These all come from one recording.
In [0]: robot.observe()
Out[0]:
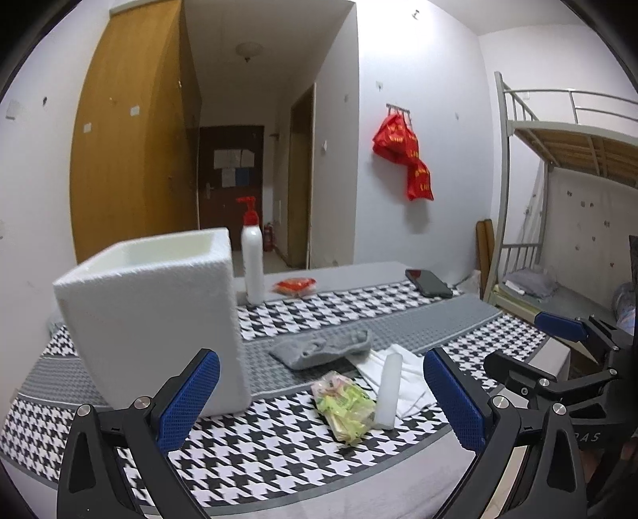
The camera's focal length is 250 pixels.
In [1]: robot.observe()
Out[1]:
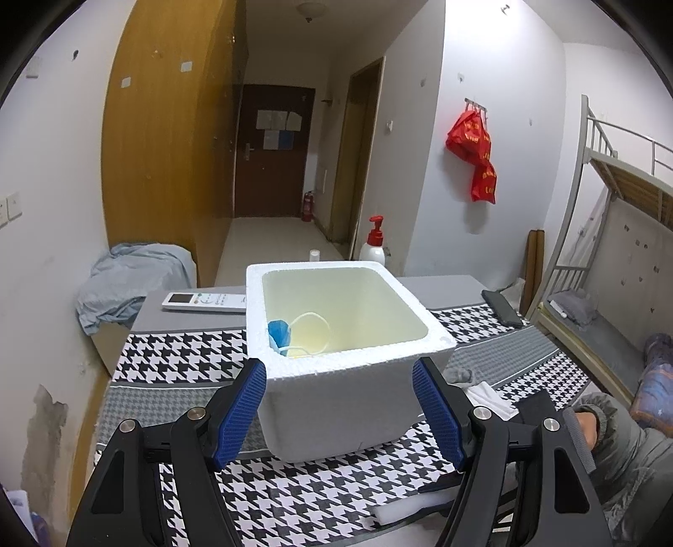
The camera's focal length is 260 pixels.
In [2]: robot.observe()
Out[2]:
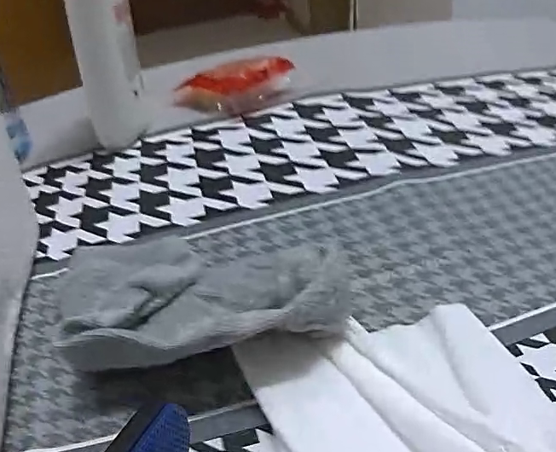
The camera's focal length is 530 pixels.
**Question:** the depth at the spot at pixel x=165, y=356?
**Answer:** 16.7 centimetres

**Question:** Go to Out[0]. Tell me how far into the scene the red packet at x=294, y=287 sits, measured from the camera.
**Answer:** 49.5 centimetres

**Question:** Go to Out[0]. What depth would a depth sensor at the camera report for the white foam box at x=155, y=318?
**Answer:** 15.7 centimetres

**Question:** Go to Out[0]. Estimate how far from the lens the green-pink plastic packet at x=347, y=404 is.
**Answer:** 21.0 centimetres

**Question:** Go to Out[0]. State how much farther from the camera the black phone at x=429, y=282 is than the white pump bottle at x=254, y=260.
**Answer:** 13.2 centimetres

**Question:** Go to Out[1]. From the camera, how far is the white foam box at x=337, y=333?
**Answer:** 36.6 centimetres

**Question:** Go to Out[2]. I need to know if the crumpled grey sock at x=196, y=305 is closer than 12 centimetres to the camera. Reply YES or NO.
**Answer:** NO

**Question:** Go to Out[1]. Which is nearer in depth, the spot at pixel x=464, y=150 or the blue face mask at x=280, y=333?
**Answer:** the blue face mask at x=280, y=333

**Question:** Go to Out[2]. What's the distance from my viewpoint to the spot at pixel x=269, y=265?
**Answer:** 19.9 centimetres

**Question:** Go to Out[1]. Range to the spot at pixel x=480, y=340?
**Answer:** 48.7 centimetres

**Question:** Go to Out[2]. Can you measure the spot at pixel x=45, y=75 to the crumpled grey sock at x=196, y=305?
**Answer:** 196.1 centimetres

